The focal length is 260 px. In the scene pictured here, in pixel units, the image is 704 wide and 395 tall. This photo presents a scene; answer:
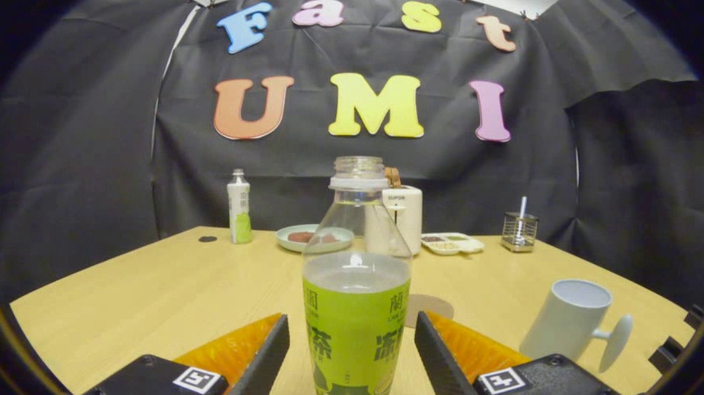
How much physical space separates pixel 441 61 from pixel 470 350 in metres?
1.084

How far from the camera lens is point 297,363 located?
0.626 feet

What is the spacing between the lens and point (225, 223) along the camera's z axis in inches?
32.16

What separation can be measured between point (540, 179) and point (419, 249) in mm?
701

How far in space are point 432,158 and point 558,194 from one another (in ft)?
1.973

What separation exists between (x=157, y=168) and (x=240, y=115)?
1.303 feet

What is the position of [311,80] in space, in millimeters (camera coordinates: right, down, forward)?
(-151, -497, 852)

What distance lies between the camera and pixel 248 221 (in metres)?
0.613

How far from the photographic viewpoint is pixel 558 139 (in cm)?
80.7

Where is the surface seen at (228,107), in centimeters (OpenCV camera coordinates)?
(-45.3, -38.9, 81.3)

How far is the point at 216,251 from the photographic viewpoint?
0.520 meters

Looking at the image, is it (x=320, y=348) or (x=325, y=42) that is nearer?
(x=320, y=348)

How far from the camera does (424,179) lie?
84.1 centimetres

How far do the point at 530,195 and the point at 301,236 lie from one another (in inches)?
33.64

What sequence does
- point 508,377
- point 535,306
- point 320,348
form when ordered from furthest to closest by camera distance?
point 535,306 → point 320,348 → point 508,377

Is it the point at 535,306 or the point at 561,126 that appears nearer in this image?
the point at 535,306

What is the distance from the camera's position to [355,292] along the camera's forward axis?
99mm

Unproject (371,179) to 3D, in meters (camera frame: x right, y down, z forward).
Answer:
(0.009, -0.010, 0.116)

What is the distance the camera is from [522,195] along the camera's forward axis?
833 mm

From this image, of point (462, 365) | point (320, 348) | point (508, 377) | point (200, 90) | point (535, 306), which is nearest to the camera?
point (508, 377)

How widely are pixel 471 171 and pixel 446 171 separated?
0.105 meters

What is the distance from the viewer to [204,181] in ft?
2.609

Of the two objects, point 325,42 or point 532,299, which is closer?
point 532,299
